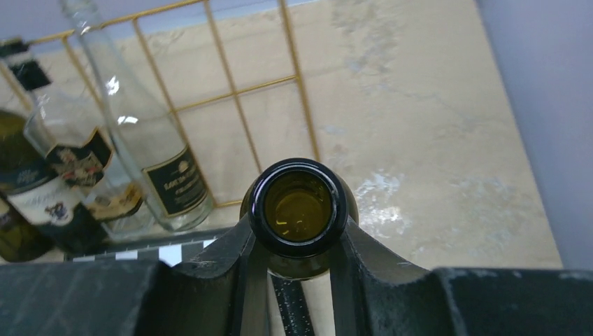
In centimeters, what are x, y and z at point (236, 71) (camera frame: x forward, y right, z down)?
(54.2, -11.8, -18.1)

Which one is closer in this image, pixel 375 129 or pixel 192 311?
pixel 192 311

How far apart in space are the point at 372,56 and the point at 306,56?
0.114 m

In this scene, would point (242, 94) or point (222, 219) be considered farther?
point (242, 94)

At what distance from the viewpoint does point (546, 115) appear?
17.06 inches

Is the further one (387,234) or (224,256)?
(387,234)

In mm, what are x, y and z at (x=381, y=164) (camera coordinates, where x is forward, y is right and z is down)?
(474, 123, -12)

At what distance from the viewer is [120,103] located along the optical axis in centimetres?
35.2

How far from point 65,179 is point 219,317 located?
0.429 m

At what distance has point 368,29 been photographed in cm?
53.5

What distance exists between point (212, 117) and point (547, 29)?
515mm

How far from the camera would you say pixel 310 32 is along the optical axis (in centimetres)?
54.6

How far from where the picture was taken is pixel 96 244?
45.9 centimetres

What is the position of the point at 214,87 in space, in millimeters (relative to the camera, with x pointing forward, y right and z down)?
(539, -156, -150)

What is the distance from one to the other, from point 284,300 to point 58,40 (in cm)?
67.2

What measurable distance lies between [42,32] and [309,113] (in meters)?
0.564

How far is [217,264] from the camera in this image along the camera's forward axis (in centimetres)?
7.7

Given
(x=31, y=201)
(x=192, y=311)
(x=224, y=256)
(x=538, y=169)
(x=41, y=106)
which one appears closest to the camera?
(x=192, y=311)

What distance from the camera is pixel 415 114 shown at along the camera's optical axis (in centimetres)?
48.8

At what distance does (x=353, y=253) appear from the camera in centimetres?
9.2

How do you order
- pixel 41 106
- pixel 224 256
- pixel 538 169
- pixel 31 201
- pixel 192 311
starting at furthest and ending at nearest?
pixel 538 169 > pixel 31 201 > pixel 41 106 > pixel 224 256 > pixel 192 311

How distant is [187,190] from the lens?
1.333ft

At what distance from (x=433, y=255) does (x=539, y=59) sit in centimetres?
31.9
